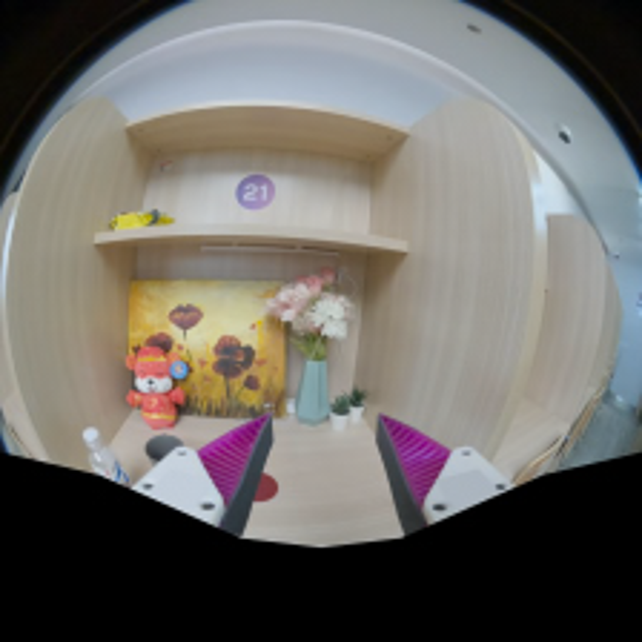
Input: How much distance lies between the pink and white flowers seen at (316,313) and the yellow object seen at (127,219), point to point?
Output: Somewhere around 21.3 inches.
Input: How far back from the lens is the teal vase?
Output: The teal vase sits about 25.8 inches away.
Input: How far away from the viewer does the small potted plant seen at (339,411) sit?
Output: Roughly 27.0 inches.
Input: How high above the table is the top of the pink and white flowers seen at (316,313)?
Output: It reaches 16.3 inches.
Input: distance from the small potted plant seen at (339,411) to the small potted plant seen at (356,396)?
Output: That's roughly 2.7 inches.
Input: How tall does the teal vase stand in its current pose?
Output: It stands 7.8 inches high.
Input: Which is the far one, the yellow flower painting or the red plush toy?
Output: The yellow flower painting lies farther out.
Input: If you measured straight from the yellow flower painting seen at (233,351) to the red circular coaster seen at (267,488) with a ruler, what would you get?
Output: Roughly 15.0 inches.
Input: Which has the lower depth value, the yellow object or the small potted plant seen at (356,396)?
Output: The yellow object is in front.
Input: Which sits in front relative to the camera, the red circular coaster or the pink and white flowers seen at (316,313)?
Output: I'd say the red circular coaster.
